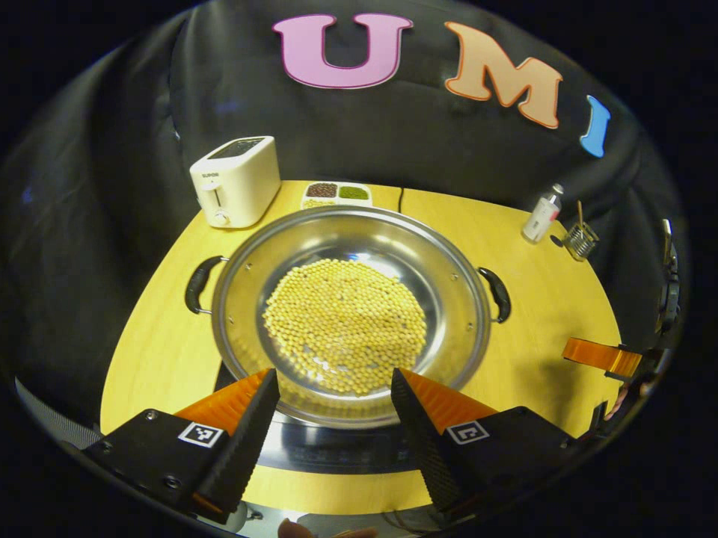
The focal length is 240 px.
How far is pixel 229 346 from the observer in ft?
0.569

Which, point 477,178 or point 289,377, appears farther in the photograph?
point 477,178

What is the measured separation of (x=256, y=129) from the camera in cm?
43.4

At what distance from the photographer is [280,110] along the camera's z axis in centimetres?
40.2

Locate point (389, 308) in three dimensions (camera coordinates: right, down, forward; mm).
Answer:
(38, 55, 288)

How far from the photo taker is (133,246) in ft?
1.348

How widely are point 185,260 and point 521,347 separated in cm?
61.8

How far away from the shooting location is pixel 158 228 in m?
0.481

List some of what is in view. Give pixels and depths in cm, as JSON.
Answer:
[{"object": "pot", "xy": [350, 314], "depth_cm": 28.0}, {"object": "white toaster", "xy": [235, 181], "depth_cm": 33.3}, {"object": "dark induction cooktop", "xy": [331, 448], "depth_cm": 18.3}]

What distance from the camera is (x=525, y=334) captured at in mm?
324

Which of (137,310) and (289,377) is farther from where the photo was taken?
(137,310)

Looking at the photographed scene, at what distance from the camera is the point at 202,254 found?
1.230 feet

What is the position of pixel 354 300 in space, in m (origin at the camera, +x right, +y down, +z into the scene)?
(-0.005, 0.043, 0.293)

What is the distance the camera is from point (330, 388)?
0.215m

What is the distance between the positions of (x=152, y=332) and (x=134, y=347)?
0.155 ft

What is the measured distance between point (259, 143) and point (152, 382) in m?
0.518

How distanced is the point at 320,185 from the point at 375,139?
0.610 feet

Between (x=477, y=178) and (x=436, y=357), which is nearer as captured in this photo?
(x=436, y=357)
